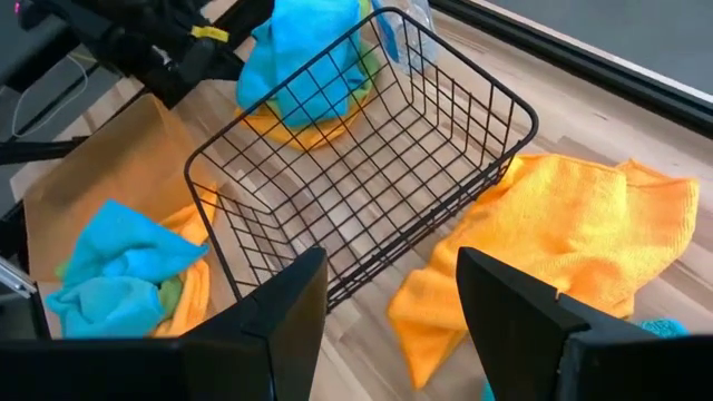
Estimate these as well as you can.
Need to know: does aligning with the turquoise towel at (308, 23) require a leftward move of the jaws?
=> yes
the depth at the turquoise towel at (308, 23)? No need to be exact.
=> Maybe 0.46 m.
